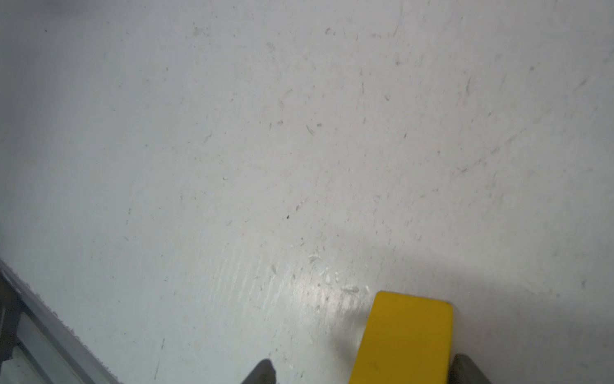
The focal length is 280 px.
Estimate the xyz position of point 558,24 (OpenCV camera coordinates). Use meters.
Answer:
(0.079, -0.050, 0.081)

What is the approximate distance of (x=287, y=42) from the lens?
0.443 feet

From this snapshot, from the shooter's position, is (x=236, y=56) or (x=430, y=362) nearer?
(x=430, y=362)

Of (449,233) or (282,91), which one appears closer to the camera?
(449,233)

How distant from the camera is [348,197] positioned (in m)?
0.110

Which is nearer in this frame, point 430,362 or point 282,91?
point 430,362

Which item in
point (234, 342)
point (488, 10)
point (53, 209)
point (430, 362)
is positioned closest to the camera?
point (430, 362)

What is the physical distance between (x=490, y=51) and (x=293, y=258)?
10.4 cm

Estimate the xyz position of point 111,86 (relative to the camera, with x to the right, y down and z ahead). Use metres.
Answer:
(-0.129, -0.065, 0.210)

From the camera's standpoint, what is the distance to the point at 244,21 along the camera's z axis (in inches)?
5.96

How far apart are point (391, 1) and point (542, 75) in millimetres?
61

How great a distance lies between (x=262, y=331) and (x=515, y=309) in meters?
0.101

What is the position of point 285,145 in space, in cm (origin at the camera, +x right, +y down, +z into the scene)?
(-0.9, -1.9, 13.0)

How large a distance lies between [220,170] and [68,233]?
0.152m

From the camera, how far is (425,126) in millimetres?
98

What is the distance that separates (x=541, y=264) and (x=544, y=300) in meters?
0.010

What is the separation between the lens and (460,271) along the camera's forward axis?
0.283 feet

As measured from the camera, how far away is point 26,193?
10.30 inches

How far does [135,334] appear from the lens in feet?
0.565

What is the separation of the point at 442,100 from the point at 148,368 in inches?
7.84

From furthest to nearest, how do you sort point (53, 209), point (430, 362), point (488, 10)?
1. point (53, 209)
2. point (488, 10)
3. point (430, 362)

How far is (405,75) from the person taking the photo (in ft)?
0.342

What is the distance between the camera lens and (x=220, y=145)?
0.496 feet
